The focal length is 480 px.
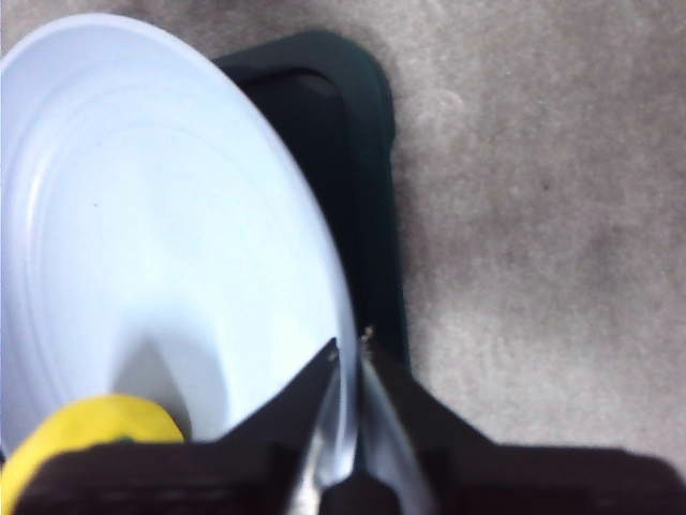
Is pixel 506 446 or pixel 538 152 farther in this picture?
pixel 538 152

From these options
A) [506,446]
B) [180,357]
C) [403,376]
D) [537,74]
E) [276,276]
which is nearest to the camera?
[506,446]

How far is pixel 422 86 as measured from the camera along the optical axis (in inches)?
5.51

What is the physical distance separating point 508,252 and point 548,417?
0.049 metres

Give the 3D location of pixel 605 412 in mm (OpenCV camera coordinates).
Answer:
(69, 43, 132)

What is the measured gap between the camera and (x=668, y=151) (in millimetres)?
118

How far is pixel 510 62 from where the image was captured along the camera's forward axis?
0.130 metres

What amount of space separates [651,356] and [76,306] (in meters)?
0.207

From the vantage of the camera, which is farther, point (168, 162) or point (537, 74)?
point (168, 162)

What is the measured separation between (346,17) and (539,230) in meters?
0.084

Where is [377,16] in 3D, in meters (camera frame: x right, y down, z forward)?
(0.008, -0.070, 0.142)

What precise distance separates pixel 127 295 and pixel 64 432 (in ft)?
0.173

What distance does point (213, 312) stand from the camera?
0.562ft

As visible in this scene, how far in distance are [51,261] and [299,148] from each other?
0.413ft

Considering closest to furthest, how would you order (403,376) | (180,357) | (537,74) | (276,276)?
1. (403,376)
2. (537,74)
3. (276,276)
4. (180,357)

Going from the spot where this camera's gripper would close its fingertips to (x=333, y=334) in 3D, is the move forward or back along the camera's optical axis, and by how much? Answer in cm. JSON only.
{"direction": "forward", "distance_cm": 1.8}

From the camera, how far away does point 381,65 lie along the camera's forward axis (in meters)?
0.144

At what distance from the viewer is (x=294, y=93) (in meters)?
0.151

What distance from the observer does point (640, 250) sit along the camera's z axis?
0.405 ft

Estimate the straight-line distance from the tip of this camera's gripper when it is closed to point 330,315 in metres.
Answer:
0.023

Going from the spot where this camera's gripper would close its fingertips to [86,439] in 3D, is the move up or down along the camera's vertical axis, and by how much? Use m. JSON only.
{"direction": "down", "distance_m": 0.030}

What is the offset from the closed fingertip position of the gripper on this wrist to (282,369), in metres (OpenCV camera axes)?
(-0.024, 0.008, 0.036)

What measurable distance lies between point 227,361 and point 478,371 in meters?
0.086

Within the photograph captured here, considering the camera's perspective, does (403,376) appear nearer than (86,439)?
Yes

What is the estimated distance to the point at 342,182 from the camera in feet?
0.487

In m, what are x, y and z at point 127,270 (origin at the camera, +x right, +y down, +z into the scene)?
(-0.087, 0.006, 0.188)

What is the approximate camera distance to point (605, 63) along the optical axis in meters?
0.121
